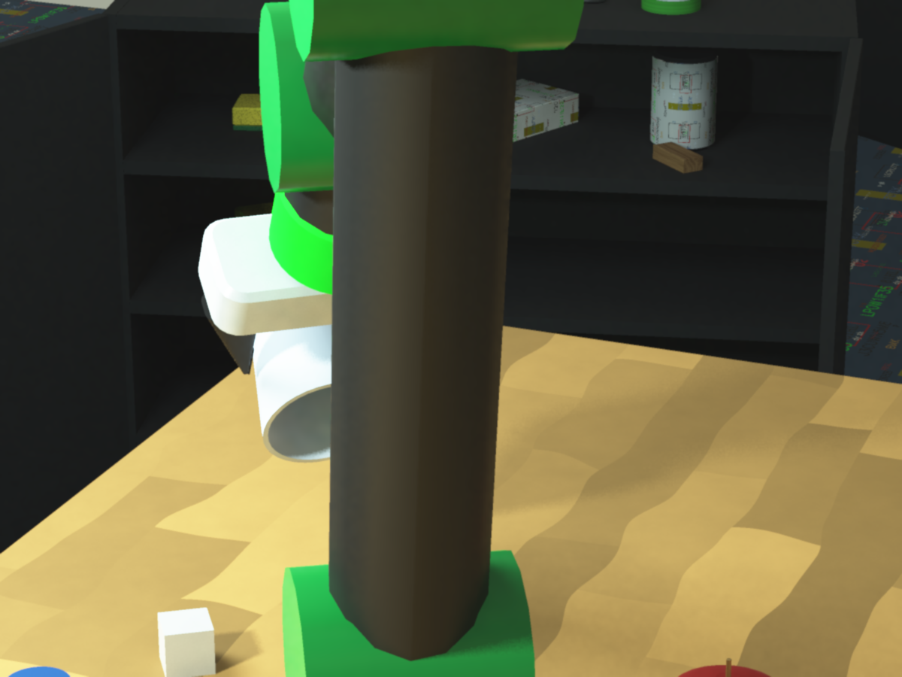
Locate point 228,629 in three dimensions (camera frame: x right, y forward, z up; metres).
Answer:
(-0.124, 1.481, -0.161)

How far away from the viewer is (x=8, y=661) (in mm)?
1446

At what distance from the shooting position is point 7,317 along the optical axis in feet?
9.637

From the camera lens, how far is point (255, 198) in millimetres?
3317

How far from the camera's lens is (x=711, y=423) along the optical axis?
1747 mm

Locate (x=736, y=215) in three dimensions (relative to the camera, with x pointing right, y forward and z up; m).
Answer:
(0.347, 3.248, 0.150)

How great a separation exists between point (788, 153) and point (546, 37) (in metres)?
2.083

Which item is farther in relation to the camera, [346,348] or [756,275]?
[756,275]

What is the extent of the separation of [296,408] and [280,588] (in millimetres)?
106

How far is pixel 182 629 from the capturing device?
1.423m

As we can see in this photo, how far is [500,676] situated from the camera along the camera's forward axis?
116.1 cm

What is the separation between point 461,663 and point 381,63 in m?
0.291

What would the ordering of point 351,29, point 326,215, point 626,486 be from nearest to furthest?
point 351,29
point 326,215
point 626,486

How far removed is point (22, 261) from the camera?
2.936 metres

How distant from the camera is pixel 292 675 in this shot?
3.955ft

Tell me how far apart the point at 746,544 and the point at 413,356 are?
55.8 cm
